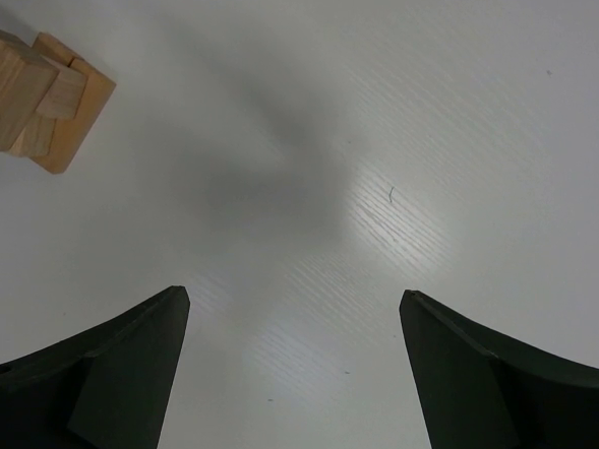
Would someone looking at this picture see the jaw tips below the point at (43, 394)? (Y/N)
N.
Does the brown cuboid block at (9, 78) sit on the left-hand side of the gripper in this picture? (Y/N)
Y
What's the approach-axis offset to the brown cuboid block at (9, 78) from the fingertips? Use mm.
113 mm or so.
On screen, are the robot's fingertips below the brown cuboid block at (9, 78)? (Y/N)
Y.
